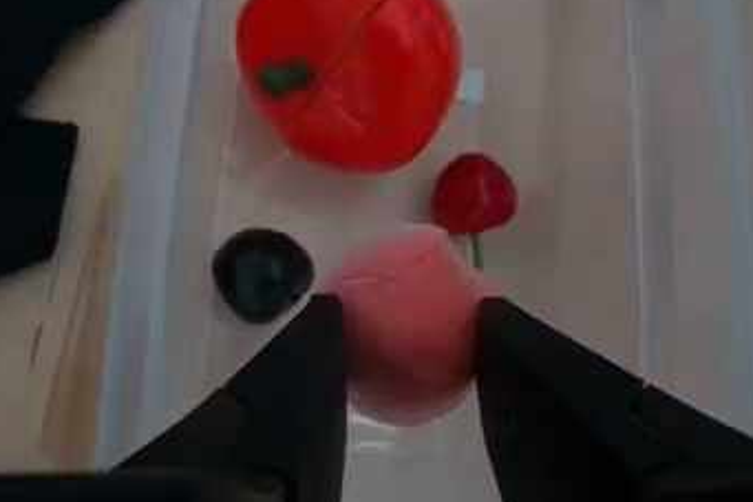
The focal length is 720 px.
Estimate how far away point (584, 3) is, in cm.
25.9
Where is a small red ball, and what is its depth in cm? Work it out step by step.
Location: (475, 193)
Endpoints: (433, 194), (515, 194)
Size in pixels = 515 − 433 = 82 px
True size ≈ 2.3 cm
Distance = focal length × true size / size in pixels = 720 × 2.3 / 82 = 20.2 cm
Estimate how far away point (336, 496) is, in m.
0.09
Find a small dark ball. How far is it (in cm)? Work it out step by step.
Location: (261, 270)
Endpoints: (227, 305), (293, 240)
Size in pixels = √((293 − 227)² + (305 − 240)²) = 93 px
True size ≈ 2.4 cm
Distance = focal length × true size / size in pixels = 720 × 2.4 / 93 = 18.6 cm
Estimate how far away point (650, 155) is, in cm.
25.3
